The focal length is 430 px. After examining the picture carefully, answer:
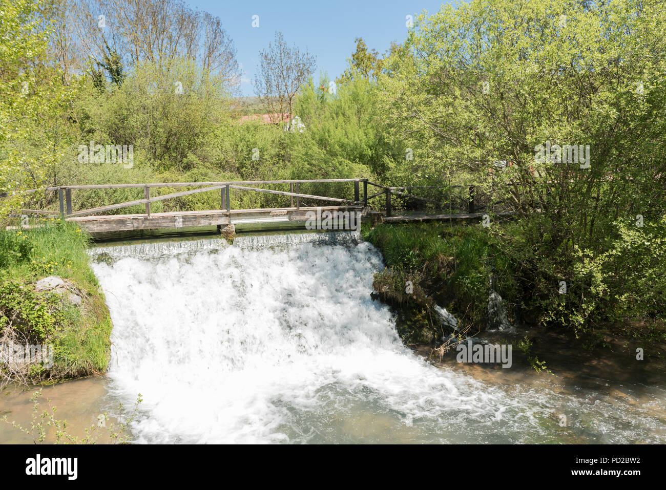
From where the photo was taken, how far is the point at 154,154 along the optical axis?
19.3m

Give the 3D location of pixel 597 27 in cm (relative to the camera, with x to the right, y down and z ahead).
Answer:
(464, -381, 750)

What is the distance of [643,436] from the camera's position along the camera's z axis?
5812 mm

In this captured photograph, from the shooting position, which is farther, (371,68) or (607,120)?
(371,68)

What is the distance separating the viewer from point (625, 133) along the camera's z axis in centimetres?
719

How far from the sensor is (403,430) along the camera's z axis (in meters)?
6.24

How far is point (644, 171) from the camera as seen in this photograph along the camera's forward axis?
7.12 metres

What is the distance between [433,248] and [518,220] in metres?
2.05

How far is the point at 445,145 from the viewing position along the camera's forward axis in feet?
30.1

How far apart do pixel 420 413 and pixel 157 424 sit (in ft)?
13.1

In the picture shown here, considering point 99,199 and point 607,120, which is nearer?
point 607,120

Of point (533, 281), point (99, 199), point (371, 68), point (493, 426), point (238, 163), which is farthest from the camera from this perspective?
point (371, 68)

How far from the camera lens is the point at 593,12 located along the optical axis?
8055mm

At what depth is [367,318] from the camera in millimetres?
9750

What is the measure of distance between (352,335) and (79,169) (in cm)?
1056

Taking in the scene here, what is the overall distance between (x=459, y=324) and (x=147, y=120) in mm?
16082

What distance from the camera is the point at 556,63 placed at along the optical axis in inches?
311

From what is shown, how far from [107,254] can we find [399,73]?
873cm

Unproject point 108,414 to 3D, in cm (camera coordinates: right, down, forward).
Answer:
(-331, 251, 632)

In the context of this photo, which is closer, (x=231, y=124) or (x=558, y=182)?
(x=558, y=182)

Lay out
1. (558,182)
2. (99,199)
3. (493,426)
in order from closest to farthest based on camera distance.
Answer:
(493,426) → (558,182) → (99,199)

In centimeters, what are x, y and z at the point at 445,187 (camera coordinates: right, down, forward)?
(286, -146, 1082)
